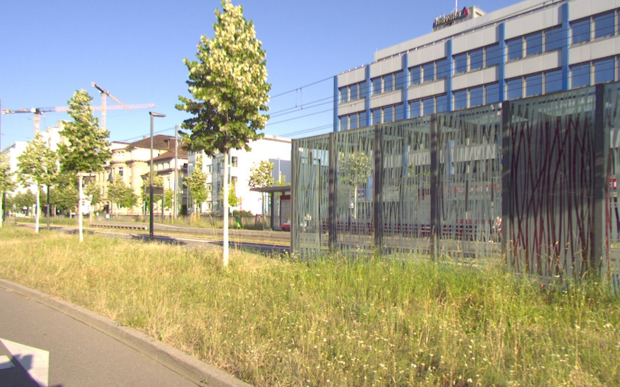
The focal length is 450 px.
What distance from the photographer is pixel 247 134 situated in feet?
30.4

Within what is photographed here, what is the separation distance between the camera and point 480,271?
19.5 feet

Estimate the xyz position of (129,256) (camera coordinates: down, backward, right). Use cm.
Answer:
(167, -1245, -490)

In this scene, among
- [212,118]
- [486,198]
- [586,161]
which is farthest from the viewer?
[212,118]

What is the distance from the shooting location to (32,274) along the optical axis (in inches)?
393

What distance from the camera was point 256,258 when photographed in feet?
33.9

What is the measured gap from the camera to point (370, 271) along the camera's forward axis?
7246 mm

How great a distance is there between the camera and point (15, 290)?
8456mm

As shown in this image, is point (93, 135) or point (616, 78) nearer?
point (616, 78)

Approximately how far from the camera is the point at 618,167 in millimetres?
5309

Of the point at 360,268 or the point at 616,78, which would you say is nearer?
the point at 616,78

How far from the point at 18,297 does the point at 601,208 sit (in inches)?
365

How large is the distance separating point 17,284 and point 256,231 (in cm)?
2330

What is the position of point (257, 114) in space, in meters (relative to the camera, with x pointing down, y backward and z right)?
(-1.54, -9.22, -1.05)

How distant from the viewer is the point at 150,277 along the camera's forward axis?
9294mm

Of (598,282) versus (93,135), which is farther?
(93,135)

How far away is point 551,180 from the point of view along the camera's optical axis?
19.8 feet

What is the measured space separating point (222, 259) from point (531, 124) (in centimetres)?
644

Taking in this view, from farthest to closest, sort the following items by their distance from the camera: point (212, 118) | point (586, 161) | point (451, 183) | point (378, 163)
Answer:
point (212, 118) → point (378, 163) → point (451, 183) → point (586, 161)

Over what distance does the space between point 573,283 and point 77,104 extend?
17104 mm

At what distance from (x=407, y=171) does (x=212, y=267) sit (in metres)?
4.69

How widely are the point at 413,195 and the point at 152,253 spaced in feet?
26.0

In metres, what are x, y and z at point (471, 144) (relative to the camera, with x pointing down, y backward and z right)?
(-0.73, -6.81, 2.46)
